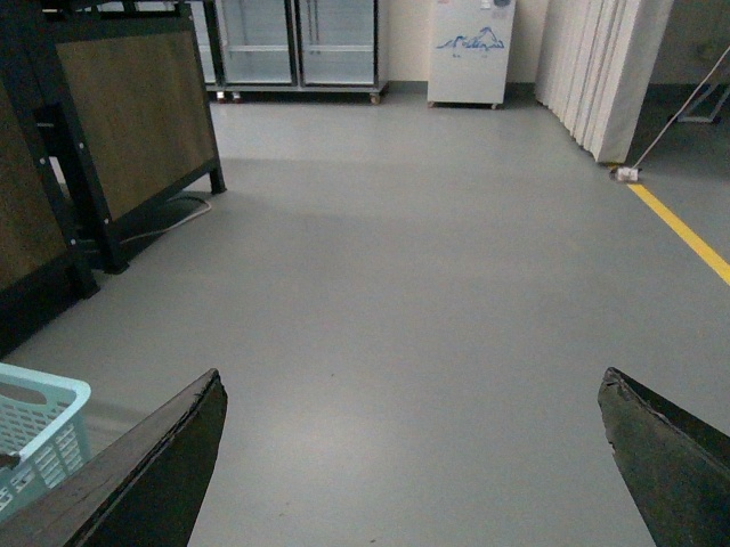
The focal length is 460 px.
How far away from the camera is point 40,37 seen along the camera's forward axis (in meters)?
0.990

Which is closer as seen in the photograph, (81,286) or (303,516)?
(303,516)

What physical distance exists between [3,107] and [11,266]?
33.1 cm

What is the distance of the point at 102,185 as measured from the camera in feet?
3.919

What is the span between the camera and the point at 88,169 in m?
1.147

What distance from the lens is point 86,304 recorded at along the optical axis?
3.821 ft

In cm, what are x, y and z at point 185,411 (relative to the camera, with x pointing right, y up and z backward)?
(-3.3, -2.4, -8.3)

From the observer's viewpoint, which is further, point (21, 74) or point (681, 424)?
point (21, 74)

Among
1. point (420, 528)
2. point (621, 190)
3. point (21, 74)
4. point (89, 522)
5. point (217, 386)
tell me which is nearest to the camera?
point (89, 522)

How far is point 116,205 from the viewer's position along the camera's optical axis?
1.253 metres

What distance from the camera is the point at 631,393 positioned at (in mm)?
88

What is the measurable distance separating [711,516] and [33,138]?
1.268 metres

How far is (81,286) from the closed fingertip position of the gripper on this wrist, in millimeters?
1313

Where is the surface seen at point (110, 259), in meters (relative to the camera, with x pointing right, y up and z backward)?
(-0.724, 0.055, -1.276)

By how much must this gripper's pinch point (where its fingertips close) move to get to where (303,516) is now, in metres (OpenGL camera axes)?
(-0.100, -0.333, -0.573)

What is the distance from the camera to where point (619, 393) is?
92 mm

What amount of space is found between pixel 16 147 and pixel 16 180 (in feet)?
0.229

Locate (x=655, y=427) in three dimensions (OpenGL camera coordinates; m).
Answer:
(0.052, -0.027, -0.081)

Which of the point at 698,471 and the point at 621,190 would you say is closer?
the point at 698,471

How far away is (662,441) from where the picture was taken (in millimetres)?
80

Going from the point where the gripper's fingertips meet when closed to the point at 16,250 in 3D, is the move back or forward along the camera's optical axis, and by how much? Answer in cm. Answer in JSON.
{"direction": "forward", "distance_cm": 88.6}

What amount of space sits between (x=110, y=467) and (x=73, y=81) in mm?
1322

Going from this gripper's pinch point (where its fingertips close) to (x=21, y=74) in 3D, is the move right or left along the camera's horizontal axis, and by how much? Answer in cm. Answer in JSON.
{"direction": "left", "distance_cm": 74.1}

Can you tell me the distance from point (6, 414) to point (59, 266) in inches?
22.00

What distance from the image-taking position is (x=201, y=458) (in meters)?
0.088

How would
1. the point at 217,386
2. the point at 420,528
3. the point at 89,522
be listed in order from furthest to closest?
1. the point at 420,528
2. the point at 217,386
3. the point at 89,522
